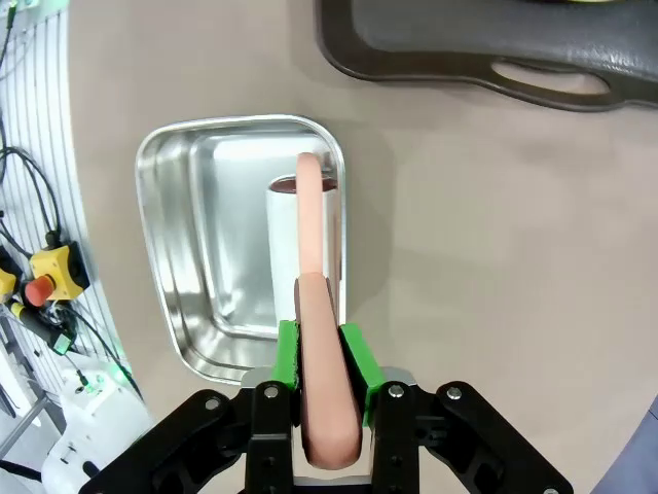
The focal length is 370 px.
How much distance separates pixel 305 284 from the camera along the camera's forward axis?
0.589ft

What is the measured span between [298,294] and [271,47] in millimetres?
164

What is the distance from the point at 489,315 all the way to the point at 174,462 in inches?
9.95

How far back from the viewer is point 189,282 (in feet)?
0.898

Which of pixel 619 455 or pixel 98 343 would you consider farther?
pixel 98 343

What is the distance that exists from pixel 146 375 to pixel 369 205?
0.301 metres

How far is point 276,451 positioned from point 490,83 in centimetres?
20.1

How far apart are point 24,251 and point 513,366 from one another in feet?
2.502

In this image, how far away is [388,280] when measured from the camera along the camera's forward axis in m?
0.273

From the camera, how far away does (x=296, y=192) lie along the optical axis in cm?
20.8

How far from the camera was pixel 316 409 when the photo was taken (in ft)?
0.372

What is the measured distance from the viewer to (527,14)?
7.15 inches

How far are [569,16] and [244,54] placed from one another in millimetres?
223

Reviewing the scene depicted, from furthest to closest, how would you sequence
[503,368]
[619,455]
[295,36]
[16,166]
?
[16,166] → [619,455] → [503,368] → [295,36]

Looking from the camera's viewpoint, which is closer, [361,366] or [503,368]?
[361,366]

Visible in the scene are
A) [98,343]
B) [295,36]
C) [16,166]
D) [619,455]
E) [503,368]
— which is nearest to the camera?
[295,36]

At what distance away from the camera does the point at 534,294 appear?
26.0 cm

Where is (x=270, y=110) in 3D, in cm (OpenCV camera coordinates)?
(-4.0, -9.6, 23.8)

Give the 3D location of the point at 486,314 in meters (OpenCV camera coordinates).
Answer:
(0.122, 0.048, 0.272)

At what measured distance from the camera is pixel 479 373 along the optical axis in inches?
11.61

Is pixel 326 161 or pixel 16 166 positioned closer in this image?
pixel 326 161

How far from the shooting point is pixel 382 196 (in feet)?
0.818

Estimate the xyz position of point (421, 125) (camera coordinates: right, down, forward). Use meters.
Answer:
(0.059, -0.083, 0.227)
